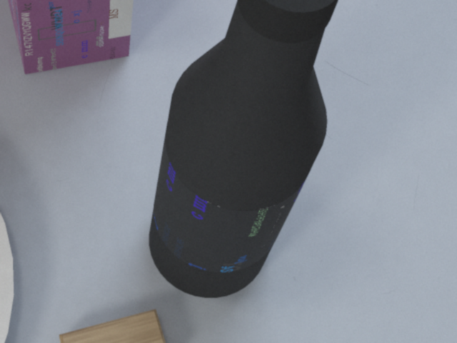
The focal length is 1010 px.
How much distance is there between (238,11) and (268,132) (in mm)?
52

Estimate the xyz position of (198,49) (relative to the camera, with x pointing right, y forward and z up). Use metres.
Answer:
(-0.016, 0.550, 0.066)

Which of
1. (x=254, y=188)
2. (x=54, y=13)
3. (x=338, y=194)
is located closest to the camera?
(x=254, y=188)

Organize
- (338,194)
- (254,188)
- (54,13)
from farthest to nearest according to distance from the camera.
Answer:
1. (338,194)
2. (54,13)
3. (254,188)

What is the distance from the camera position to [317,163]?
1.741 feet

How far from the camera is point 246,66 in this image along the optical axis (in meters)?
0.324

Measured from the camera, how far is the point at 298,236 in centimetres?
51.2

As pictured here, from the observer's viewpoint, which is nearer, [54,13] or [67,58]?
[54,13]

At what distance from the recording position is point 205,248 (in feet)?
1.416

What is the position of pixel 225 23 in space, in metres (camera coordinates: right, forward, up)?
(-0.002, 0.559, 0.082)

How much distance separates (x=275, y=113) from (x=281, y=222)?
9.4 cm

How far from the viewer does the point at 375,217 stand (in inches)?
20.56

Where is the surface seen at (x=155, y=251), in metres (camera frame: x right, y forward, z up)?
(-0.035, 0.484, -0.038)

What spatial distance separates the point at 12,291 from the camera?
1.530ft

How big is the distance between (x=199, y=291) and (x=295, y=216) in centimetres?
6.7

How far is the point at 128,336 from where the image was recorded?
18.42 inches

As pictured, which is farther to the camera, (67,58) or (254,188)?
(67,58)

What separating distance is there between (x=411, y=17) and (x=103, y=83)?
0.592 feet

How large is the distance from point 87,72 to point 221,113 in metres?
0.203

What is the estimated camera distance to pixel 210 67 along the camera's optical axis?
349mm

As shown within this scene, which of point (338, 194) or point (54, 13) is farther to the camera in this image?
point (338, 194)

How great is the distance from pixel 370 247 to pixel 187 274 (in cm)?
10.3

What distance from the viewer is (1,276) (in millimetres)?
469
